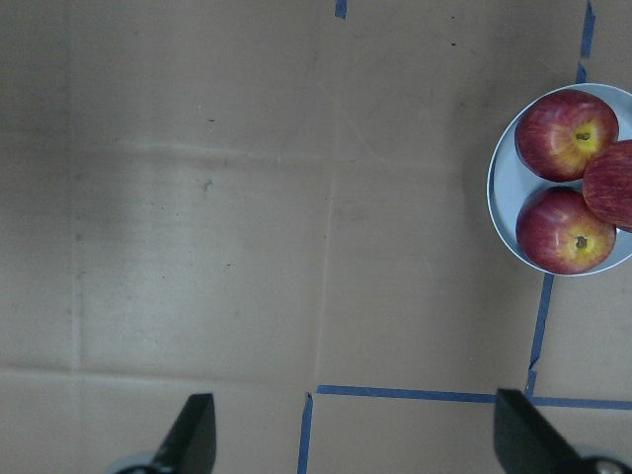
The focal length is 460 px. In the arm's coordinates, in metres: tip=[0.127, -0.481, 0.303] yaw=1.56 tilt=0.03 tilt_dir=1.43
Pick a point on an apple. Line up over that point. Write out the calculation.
Apple: pixel (569, 125)
Going straight down, the gripper lands at: (322, 263)
Error right in the image ≈ 0.203 m
Error up in the image ≈ 0.122 m
Image right, in the arm's axes = (cos(yaw), sin(yaw)) = (cos(1.56), sin(1.56)) = (0.011, 1.000)
Image up, in the arm's axes = (-sin(yaw), cos(yaw)) = (-1.000, 0.011)
Move = error right × image right + error up × image up = 0.203 × (0.011, 1.000) + 0.122 × (-1.000, 0.011) = (-0.120, 0.204) m
New position = tip + move = (0.127, -0.481) + (-0.120, 0.204) = (0.007, -0.277) m
Length of the move = √((-0.120)² + 0.204²) = 0.237 m
Lined up before moving (within 0.02 m)? 0.237 ≥ 0.02, so no
